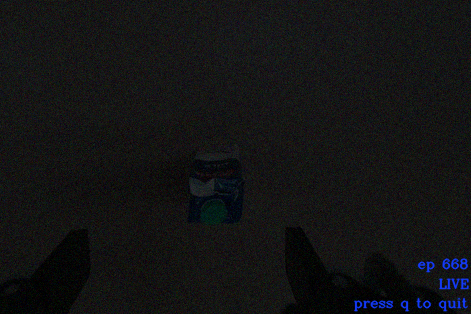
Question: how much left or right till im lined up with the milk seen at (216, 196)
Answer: right 0.9 inches

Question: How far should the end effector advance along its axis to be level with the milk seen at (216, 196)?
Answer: 9.7 inches

